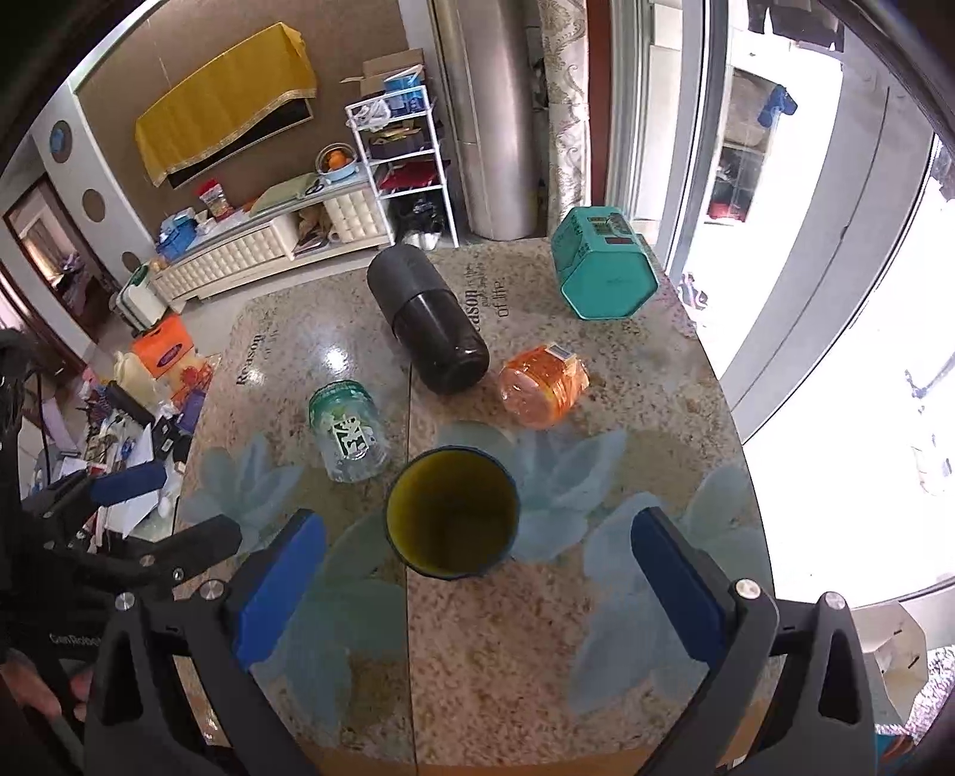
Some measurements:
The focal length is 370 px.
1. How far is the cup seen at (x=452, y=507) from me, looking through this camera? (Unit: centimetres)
approx. 28.5 cm
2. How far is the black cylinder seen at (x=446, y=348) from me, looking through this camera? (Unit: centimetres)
approx. 31.8 cm
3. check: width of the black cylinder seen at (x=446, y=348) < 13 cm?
yes
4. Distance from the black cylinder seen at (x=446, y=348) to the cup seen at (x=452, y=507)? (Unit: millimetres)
approx. 135 mm
